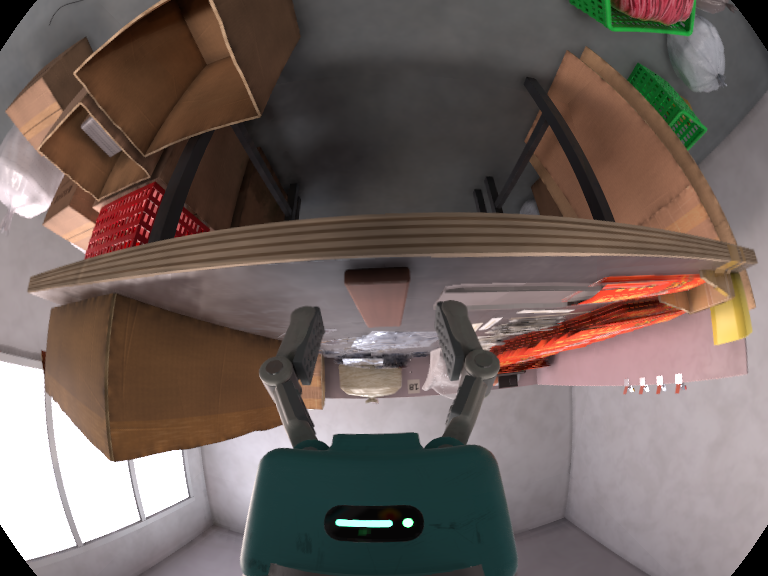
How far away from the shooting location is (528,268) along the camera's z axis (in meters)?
0.129

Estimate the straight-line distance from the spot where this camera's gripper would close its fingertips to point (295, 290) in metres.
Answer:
0.061

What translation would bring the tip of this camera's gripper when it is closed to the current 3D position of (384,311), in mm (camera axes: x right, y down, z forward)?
(3, -2, 57)

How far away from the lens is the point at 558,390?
213.6cm

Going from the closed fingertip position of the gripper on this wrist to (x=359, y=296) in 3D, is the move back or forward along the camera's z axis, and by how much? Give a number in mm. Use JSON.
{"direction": "forward", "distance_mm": 20}

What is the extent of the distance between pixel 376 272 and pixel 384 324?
11.1 centimetres

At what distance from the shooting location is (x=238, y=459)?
2016 mm

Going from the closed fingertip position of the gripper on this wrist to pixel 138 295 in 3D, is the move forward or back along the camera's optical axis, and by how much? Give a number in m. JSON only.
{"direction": "forward", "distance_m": 0.031}

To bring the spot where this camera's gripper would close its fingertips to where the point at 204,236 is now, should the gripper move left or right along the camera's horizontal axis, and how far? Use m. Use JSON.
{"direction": "left", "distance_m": 0.090}

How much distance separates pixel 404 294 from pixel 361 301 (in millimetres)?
25

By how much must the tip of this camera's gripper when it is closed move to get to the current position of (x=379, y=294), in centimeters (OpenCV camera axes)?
(0.0, -1.4, 1.7)

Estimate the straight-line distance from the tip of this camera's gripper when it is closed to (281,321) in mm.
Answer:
159

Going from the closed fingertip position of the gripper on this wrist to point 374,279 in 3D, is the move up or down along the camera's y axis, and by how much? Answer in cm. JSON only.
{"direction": "up", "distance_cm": 2.1}

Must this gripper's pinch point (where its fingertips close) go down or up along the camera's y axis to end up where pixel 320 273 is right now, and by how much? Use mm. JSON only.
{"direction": "up", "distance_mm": 24}

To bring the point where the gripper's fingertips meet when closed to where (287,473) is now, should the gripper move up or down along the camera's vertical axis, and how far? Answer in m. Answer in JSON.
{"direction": "down", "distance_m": 0.023}

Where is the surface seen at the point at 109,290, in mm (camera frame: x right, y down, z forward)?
(-214, 2, 134)

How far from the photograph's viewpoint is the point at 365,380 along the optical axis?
0.861 meters

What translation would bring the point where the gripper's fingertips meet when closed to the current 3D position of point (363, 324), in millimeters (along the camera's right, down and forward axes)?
(-18, 20, 151)

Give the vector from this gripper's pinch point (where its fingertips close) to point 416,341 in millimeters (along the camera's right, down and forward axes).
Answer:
(48, 58, 257)

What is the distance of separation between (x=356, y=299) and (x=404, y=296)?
2.6cm
